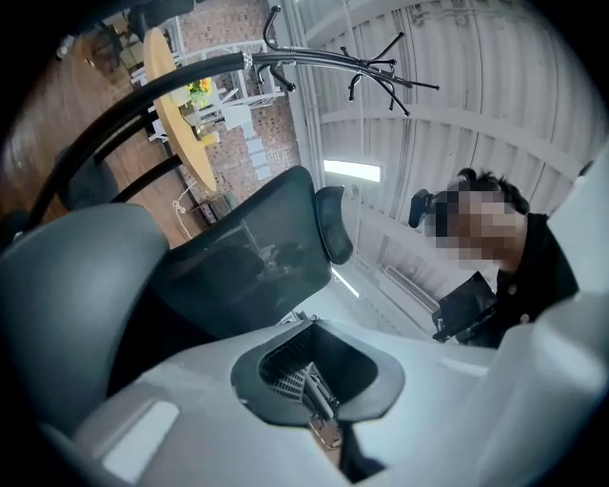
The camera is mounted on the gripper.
- far object pixel (345, 149) vs pixel (189, 316): pixel (345, 149)
- pixel (401, 182) z distance from camera: 170.3 cm
- farther target (pixel (254, 248), pixel (221, 249)): pixel (254, 248)
- distance camera to pixel (374, 307): 345.4 cm
